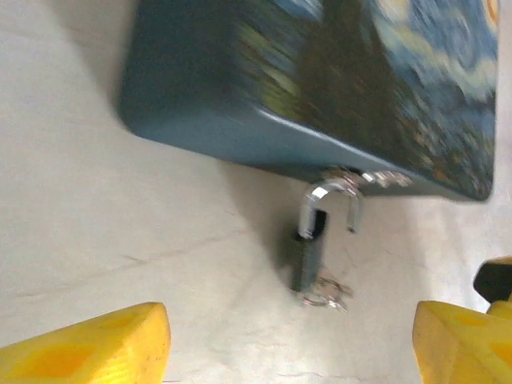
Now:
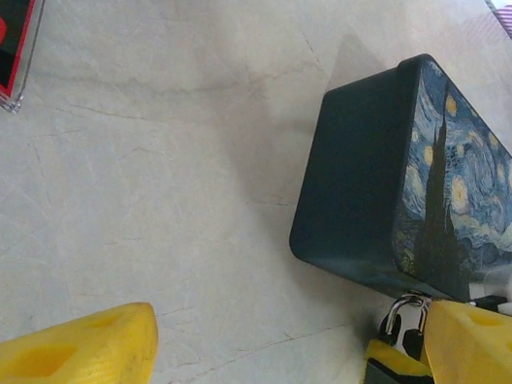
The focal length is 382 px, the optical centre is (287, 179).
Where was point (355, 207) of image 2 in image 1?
[185, 12]
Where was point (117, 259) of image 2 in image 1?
out of view
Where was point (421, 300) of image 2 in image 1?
[348, 182]
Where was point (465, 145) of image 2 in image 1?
out of view
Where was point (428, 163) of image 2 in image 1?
out of view
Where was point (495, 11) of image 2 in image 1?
out of view
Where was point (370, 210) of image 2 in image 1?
[203, 6]
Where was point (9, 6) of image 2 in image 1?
out of view
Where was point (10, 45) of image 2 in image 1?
out of view
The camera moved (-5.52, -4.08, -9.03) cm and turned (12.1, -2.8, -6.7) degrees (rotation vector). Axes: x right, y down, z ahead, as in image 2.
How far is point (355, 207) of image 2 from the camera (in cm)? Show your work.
In image 1: (185, 12)
Lens distortion: small
Corrected for the turn = (185, 12) rotated by (-12.1, 2.8, 6.7) degrees = (225, 94)
Disparity in x = 225 - 355 = -130 px
Pixels from centre = 225 - 287 = -62 px
Depth = (focal length * move right - pixels from centre * move ahead) / disparity = (382 * (-5.52) - (-62) * (-9.03)) / (-130) = (-2108.64 - 559.86) / (-130) = -2668.5 / (-130) = 20.5 cm
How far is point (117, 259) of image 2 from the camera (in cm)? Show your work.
In image 1: out of view, so can't triangulate
Depth by eye ~ 16.5 cm
